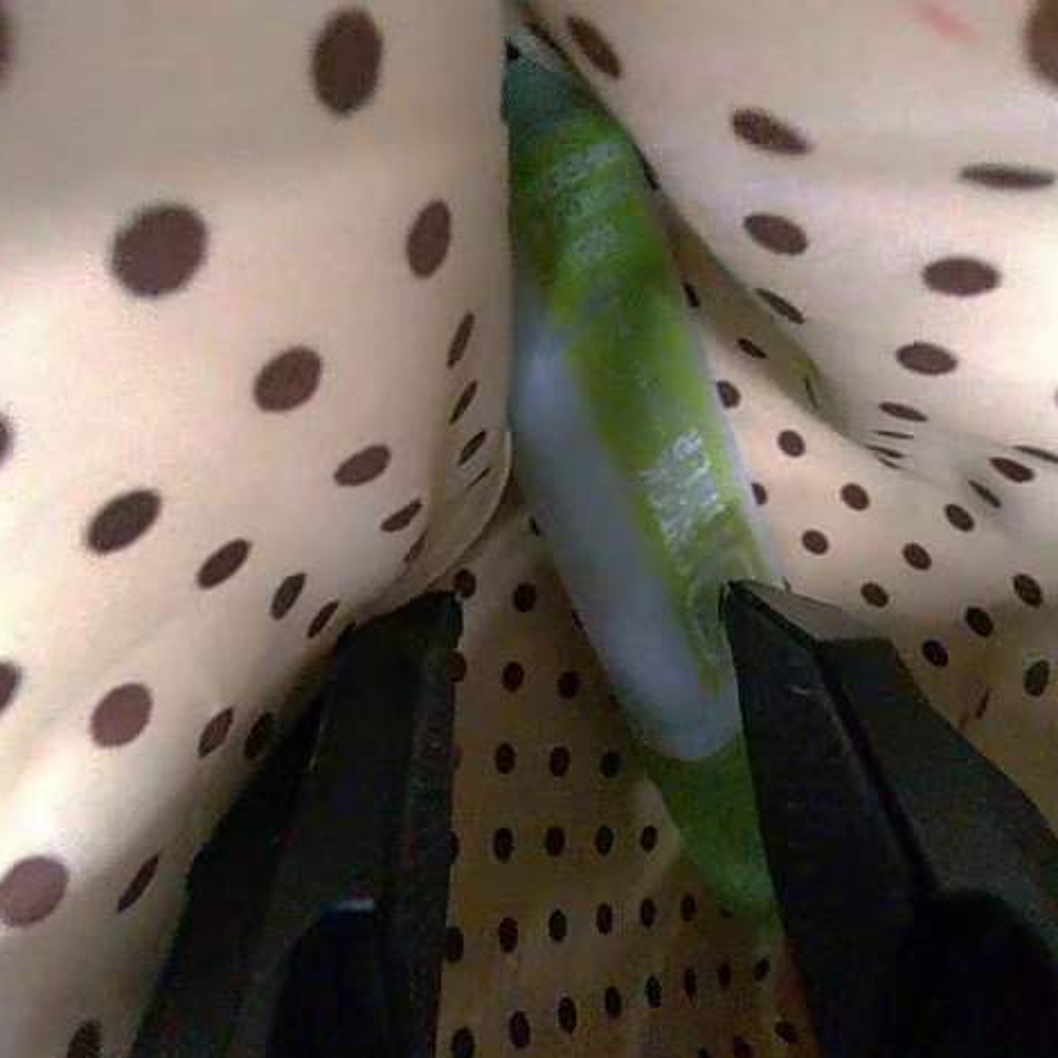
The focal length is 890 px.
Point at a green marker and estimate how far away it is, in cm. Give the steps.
Pixel: (635, 496)
Edges: (536, 515), (734, 452)
Size in the image = √((734 - 536)² + (515 - 452)²) = 208 px
Real size ≈ 2.5 cm
Depth = focal length · real size / size in the image = 890 · 2.5 / 208 = 10.7 cm
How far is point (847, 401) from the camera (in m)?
0.098
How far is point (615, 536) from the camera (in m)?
0.106
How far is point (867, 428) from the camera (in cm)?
10.2
